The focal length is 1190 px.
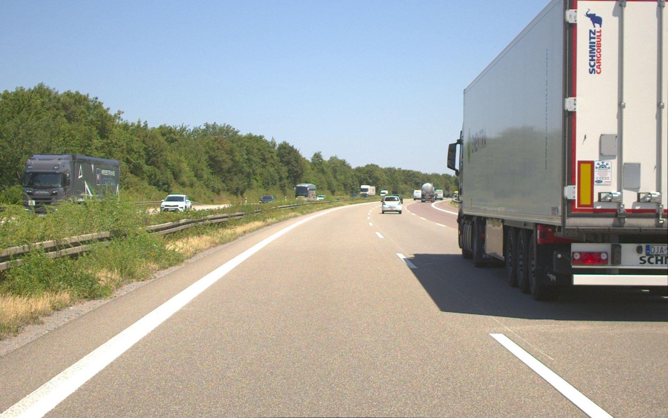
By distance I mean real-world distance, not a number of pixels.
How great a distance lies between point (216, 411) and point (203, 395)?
57 cm

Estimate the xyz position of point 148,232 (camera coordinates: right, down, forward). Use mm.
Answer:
(-3955, 585, 25745)

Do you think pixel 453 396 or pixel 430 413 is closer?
pixel 430 413

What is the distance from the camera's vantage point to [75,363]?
34.7ft

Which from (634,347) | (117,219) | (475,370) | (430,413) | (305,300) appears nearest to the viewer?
(430,413)

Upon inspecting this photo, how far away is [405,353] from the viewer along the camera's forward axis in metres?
11.5

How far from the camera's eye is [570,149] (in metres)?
14.5

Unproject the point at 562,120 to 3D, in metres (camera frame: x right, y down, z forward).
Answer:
(2.96, -1.08, 15.28)

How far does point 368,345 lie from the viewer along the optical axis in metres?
12.0

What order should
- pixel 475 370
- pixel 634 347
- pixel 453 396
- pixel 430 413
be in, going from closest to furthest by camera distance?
pixel 430 413 → pixel 453 396 → pixel 475 370 → pixel 634 347

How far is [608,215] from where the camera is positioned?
13158mm

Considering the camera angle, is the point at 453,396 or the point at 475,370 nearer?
the point at 453,396

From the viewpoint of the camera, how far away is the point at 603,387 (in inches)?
373

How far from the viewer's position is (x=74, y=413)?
8.15 m

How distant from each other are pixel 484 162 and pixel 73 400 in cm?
1750

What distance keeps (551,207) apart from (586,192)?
266 cm

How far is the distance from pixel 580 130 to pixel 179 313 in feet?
18.3

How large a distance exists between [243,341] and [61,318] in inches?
139

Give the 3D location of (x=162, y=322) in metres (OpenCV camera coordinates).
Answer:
(-1.98, 1.37, 13.97)

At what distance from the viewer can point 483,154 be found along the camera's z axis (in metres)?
25.4

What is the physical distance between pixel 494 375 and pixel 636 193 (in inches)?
156

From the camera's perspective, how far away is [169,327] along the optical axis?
1353 cm

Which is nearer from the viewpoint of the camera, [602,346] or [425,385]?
[425,385]
